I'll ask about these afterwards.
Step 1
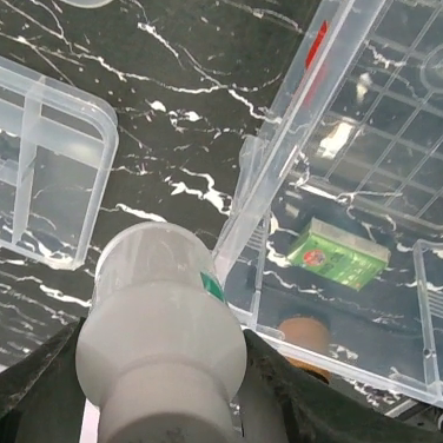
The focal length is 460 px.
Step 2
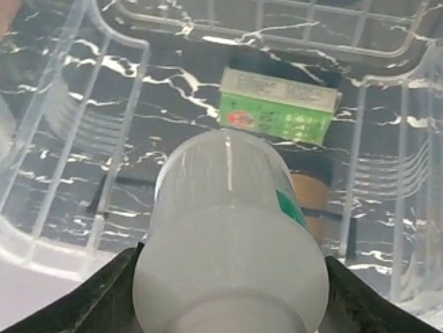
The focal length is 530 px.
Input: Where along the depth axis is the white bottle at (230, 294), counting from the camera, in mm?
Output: 106
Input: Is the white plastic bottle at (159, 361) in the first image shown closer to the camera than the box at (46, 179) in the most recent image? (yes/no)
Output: Yes
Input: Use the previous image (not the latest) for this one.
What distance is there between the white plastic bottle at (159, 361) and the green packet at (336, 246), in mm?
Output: 239
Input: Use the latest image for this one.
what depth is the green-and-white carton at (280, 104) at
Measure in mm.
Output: 263
